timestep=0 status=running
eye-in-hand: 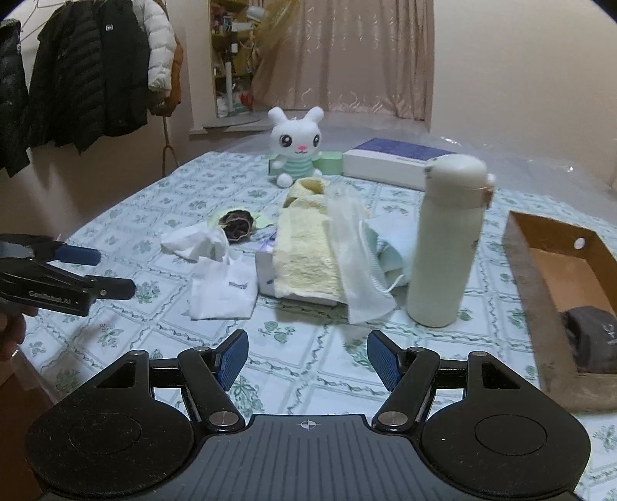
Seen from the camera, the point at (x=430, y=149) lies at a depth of 728 millimeters.
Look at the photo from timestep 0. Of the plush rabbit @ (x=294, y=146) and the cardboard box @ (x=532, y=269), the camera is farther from the plush rabbit.
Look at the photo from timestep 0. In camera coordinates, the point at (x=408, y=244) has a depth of 313 millimeters.
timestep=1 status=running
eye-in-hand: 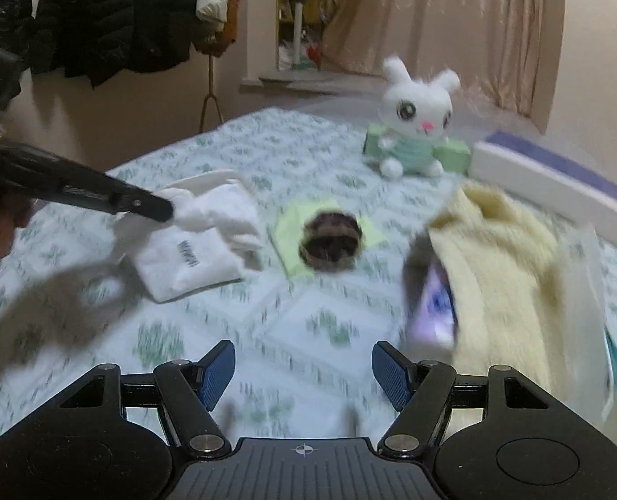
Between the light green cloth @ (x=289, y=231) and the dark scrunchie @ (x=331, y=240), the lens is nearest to the dark scrunchie.
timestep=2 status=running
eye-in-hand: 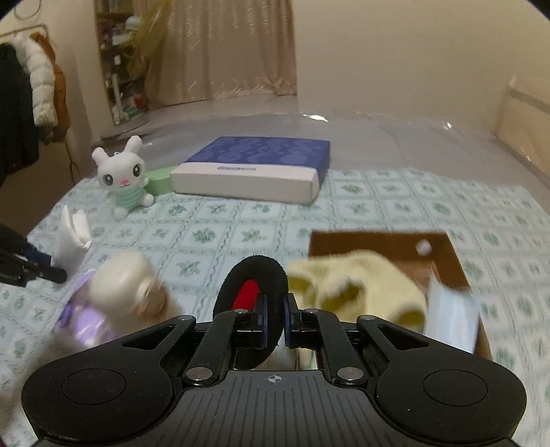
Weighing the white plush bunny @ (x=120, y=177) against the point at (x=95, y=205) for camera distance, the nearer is the white plush bunny @ (x=120, y=177).
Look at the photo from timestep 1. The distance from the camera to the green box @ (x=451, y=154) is 511 millimeters.
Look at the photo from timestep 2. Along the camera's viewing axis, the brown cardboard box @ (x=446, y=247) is 318 millimeters out.
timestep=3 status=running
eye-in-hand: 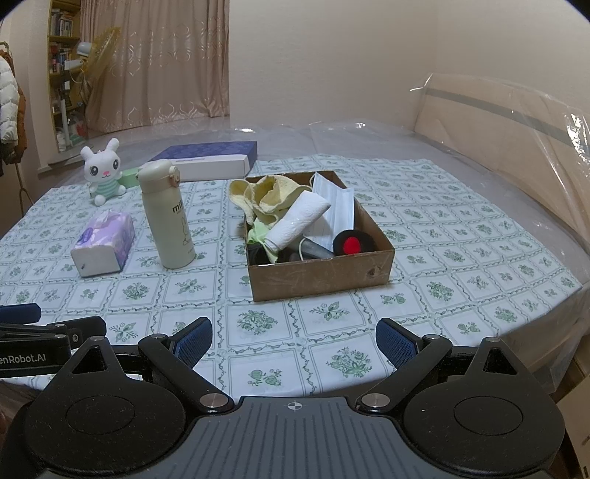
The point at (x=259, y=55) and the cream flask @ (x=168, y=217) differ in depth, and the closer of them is the cream flask @ (x=168, y=217).
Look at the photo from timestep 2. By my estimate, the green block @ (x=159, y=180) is 595 millimeters from the camera.
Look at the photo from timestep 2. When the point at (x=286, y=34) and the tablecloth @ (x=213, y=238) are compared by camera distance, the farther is the point at (x=286, y=34).
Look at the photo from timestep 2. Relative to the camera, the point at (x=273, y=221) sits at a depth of 484 millimeters.
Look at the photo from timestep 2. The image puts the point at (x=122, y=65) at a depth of 1277 millimeters.
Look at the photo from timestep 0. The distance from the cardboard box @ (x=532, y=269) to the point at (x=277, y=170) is 543 millimeters.
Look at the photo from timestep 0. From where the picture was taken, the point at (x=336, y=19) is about 1534 millimeters away.
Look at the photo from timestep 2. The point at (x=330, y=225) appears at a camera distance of 462 millimeters.
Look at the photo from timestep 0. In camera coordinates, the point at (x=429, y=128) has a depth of 1278 millimeters.
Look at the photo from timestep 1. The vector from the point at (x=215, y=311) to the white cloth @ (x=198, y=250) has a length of 51 millimeters.
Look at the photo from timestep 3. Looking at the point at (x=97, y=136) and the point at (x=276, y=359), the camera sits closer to the point at (x=276, y=359).
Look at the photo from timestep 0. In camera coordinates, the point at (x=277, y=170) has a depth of 633 millimeters.
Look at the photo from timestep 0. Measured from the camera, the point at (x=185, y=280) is 368 millimeters away.
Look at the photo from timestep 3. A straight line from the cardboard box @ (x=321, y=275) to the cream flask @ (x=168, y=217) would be 250 millimeters long.
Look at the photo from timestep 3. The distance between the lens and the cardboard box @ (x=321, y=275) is 378 millimeters.
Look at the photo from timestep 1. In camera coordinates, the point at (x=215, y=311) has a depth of 249 millimeters.
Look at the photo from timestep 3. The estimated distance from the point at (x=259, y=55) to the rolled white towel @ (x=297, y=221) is 1341 millimeters.
